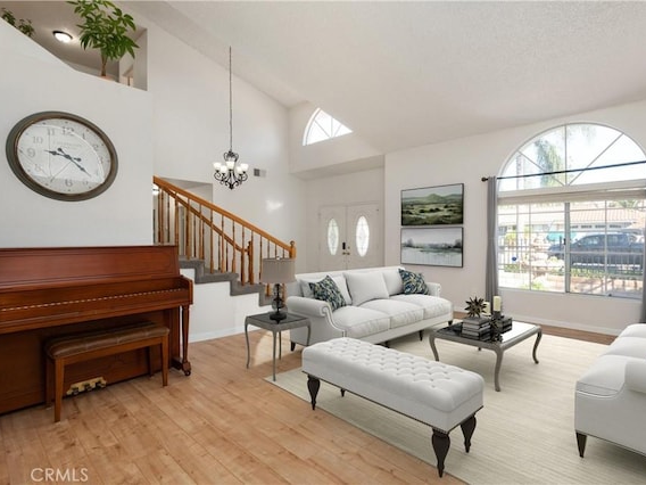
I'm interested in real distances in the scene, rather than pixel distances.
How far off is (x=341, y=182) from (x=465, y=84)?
13.5ft

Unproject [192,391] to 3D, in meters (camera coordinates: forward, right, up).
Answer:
(3.17, -1.11, -1.27)

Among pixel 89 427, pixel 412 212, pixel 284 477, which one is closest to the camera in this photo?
pixel 284 477

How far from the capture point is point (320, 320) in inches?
150

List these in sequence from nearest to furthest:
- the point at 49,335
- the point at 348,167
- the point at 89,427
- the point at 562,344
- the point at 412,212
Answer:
the point at 89,427 → the point at 49,335 → the point at 562,344 → the point at 412,212 → the point at 348,167

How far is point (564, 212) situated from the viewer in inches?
207

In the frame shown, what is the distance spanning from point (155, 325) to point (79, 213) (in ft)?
4.21

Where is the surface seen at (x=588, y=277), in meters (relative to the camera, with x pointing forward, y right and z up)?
(5.07, 3.76, -0.49)

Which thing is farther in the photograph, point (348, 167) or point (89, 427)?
point (348, 167)

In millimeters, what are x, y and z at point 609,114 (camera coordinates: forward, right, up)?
(4812, 3848, 1720)

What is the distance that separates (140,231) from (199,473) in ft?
8.41

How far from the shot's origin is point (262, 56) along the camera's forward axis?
17.7 feet

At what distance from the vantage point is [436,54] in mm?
4589

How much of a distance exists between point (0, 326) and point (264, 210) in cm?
611

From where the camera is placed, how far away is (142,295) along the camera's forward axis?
3185 millimetres

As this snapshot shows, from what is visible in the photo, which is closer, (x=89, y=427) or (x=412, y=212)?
(x=89, y=427)

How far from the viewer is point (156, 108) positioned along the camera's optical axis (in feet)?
21.7

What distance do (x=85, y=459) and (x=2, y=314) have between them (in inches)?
45.1

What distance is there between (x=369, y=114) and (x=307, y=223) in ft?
12.6

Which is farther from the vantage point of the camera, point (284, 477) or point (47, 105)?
point (47, 105)

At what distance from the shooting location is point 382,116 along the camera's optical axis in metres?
6.21

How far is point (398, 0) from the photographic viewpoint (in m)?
4.00

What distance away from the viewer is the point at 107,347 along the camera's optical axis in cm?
291
